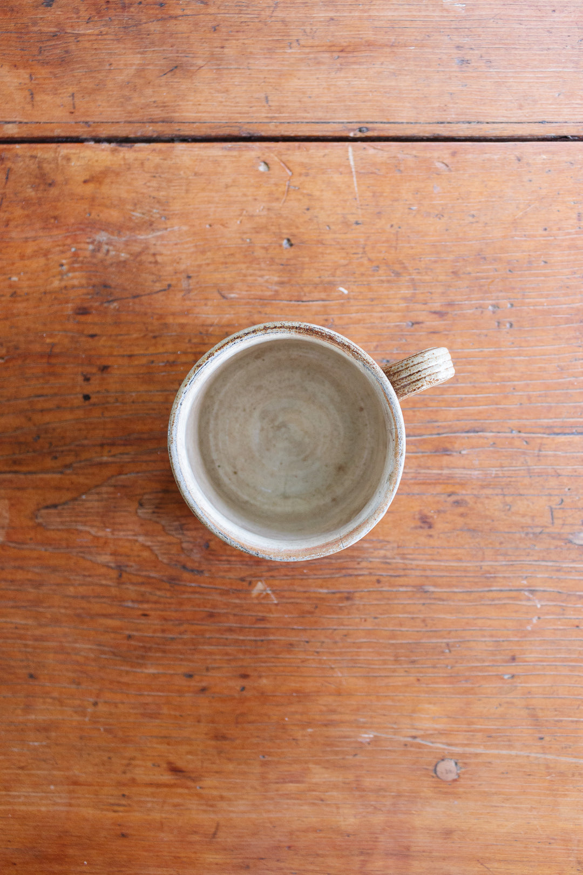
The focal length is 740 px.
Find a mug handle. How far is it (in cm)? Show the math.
Pixel: (420, 371)
Opposite edges: (391, 383), (450, 359)
Apparent span = √((450 − 391)² + (383 − 359)²) = 64 px
Physical span ≈ 2.3 cm
Depth = focal length × physical span / apparent span = 740 × 2.3 / 64 = 26.6 cm
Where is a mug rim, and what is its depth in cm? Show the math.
Pixel: (372, 375)
Opposite edges: (259, 324), (327, 554)
Apparent span = √((327 − 259)² + (554 − 324)²) = 240 px
Physical span ≈ 8.8 cm
Depth = focal length × physical span / apparent span = 740 × 8.8 / 240 = 27.1 cm
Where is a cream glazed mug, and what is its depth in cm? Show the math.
Pixel: (293, 437)
Opposite edges: (183, 492), (451, 361)
Apparent span = √((451 − 183)² + (492 − 361)²) = 298 px
Physical span ≈ 12.5 cm
Depth = focal length × physical span / apparent span = 740 × 12.5 / 298 = 31.0 cm
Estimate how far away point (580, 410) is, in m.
0.333
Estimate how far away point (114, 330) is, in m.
0.331
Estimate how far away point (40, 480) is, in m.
0.332
